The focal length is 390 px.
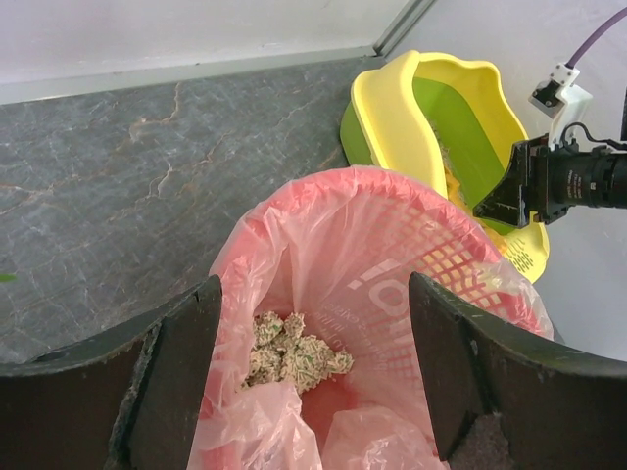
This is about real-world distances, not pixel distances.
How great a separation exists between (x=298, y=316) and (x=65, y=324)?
206 mm

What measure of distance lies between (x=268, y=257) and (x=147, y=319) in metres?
0.099

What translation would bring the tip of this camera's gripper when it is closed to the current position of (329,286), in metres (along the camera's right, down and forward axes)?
(0.011, 0.026, 0.195)

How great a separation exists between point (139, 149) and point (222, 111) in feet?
0.402

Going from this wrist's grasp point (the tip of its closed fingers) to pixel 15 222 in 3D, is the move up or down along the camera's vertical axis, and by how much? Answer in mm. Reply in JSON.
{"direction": "up", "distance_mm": 31}

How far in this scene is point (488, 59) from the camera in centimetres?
64.7

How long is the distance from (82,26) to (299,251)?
34.0 centimetres

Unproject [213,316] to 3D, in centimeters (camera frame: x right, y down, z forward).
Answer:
(-3.8, 2.9, 13.6)

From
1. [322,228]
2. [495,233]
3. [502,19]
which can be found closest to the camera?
[322,228]

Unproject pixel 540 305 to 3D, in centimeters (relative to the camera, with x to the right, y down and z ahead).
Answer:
(16.6, 5.3, 28.7)

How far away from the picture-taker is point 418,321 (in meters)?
0.133

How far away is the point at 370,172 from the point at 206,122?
29.6cm

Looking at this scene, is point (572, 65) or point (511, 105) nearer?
point (572, 65)

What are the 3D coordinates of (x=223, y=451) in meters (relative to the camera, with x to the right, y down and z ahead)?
(-0.038, 0.085, 0.149)

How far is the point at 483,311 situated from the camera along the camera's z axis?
0.105 metres

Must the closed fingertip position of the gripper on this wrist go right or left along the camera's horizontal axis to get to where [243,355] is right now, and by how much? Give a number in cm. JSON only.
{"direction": "left", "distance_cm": 3.2}

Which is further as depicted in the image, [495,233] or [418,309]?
[495,233]

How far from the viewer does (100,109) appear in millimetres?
409

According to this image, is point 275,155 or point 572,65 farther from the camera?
point 275,155

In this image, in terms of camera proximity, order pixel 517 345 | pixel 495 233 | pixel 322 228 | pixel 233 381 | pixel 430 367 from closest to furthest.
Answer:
pixel 517 345, pixel 430 367, pixel 233 381, pixel 322 228, pixel 495 233

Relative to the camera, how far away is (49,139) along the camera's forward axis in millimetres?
371

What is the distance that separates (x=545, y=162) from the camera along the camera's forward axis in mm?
413

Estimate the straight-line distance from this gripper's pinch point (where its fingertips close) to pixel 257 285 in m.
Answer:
0.052

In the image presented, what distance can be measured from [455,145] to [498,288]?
0.453 meters

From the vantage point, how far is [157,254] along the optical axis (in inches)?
15.05

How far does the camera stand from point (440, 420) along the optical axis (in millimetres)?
111

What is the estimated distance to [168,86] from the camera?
46.3cm
